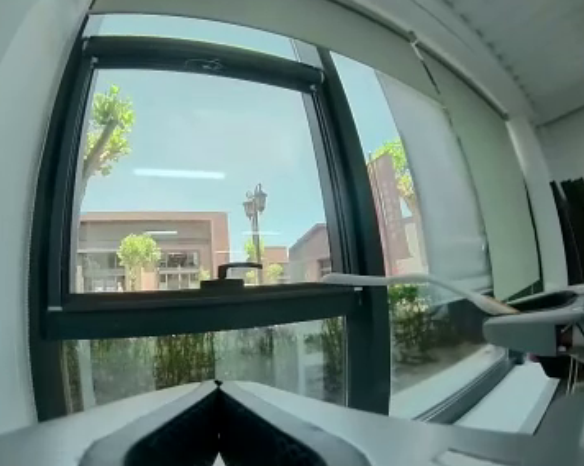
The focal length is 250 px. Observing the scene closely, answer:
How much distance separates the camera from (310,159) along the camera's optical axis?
88.1cm

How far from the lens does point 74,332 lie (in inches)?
14.59

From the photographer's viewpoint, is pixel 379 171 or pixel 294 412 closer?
pixel 294 412

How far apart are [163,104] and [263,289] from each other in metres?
0.63

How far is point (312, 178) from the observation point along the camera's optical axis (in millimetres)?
863

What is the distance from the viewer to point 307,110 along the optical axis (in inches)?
36.53

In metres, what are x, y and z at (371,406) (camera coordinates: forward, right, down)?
(0.690, 0.276, 0.521)

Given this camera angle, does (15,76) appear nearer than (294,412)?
No

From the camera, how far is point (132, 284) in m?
0.51

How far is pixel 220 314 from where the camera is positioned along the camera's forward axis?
1.804 ft

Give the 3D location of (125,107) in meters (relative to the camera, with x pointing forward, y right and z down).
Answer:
(0.593, -0.461, -0.391)

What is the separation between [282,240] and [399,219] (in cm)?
49.8

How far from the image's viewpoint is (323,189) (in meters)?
0.87

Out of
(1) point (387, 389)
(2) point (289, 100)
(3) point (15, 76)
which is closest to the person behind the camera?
(3) point (15, 76)

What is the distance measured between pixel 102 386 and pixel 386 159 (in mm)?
1207

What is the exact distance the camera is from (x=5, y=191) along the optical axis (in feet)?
0.84

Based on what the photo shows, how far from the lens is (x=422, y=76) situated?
4.477 feet

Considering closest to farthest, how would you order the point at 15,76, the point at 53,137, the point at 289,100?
the point at 15,76 < the point at 53,137 < the point at 289,100

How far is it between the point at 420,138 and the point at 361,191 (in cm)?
64.2

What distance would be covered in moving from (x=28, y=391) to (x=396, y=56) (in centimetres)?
197.1

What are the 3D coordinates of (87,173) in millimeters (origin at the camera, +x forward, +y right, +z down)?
(503, -514, -175)

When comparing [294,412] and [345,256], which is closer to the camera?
[294,412]

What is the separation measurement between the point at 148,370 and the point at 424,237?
43.39 inches
